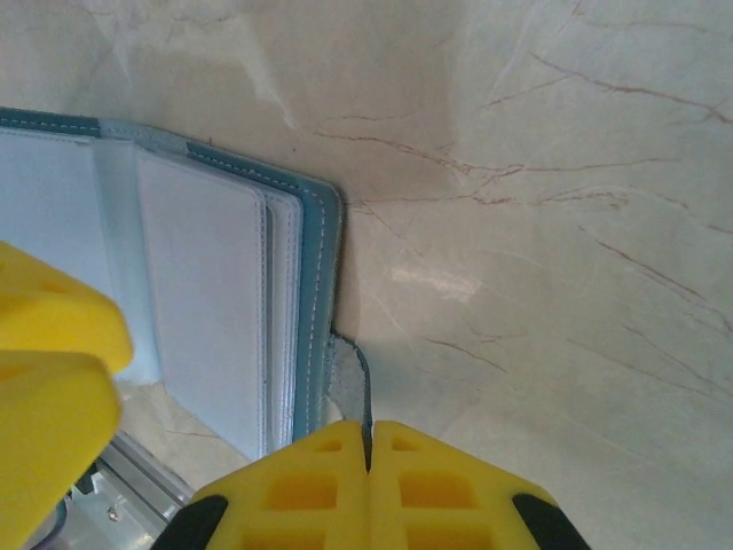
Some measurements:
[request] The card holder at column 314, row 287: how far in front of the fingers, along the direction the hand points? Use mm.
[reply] Depth-wise, along the approach, the card holder at column 314, row 287 lies in front of the fingers by 32 mm.
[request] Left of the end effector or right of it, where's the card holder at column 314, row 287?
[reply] The lateral correction needed for the card holder at column 314, row 287 is to the left.
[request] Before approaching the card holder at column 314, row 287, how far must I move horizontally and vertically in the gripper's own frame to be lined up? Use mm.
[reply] To center the card holder at column 314, row 287 on the tool axis, the gripper moves 13 mm to the left and 20 mm up.
